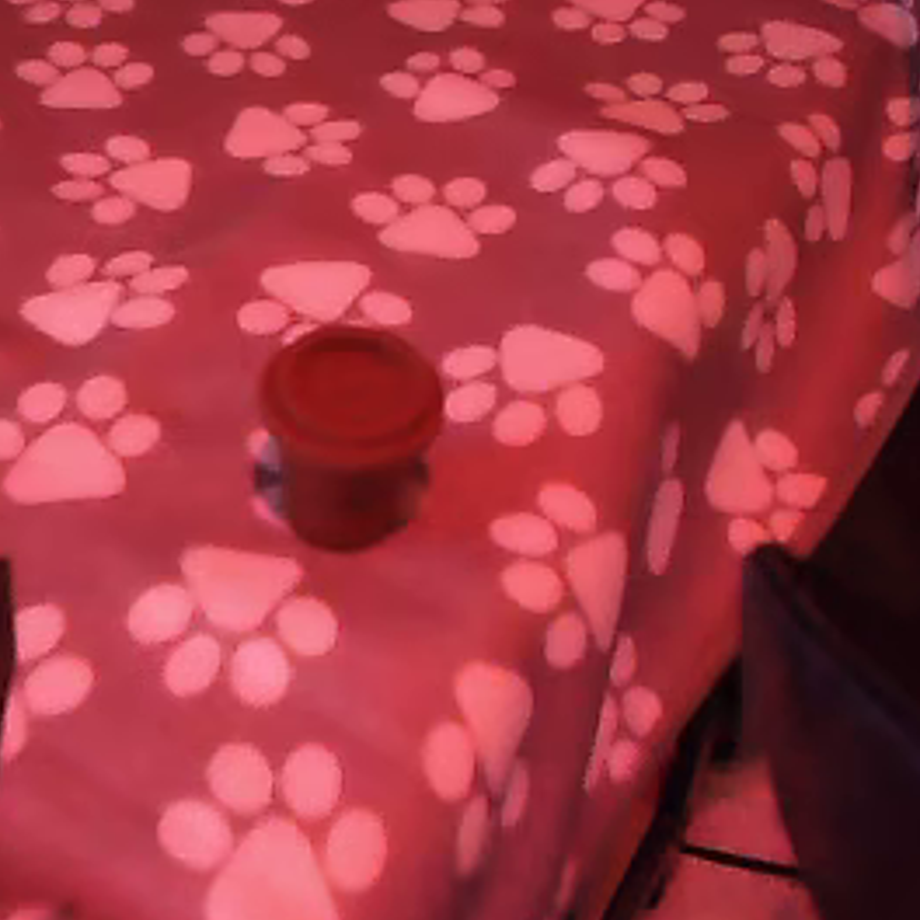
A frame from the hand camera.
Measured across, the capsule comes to 2.5 centimetres.
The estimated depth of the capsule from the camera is 24.9 centimetres.
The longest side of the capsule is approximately 3.7 centimetres.
